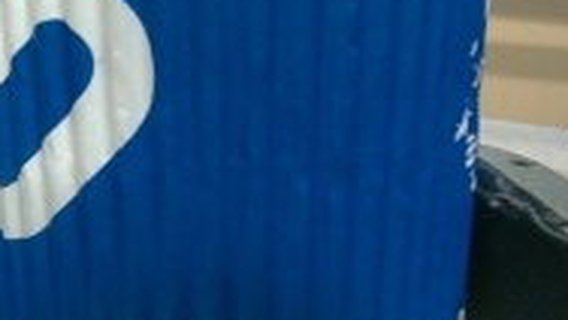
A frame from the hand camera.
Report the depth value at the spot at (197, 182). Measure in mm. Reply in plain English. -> The spot at (197, 182) sits 52 millimetres from the camera.
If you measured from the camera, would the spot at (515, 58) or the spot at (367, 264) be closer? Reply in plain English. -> Of the spot at (367, 264) and the spot at (515, 58), the one nearer the lens is the spot at (367, 264).
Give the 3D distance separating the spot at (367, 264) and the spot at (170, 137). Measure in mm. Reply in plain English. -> The distance of the spot at (367, 264) from the spot at (170, 137) is about 22 millimetres.
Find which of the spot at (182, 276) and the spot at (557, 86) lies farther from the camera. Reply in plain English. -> Comparing the spot at (182, 276) with the spot at (557, 86), the object at greater depth is the spot at (557, 86).
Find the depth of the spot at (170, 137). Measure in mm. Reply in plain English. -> The spot at (170, 137) appears at a camera distance of 51 millimetres.
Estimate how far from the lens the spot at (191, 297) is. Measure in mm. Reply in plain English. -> The spot at (191, 297) sits 55 millimetres from the camera.
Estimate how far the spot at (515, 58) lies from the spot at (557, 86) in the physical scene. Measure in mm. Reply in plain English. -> The vector from the spot at (557, 86) to the spot at (515, 58) has a length of 116 millimetres.
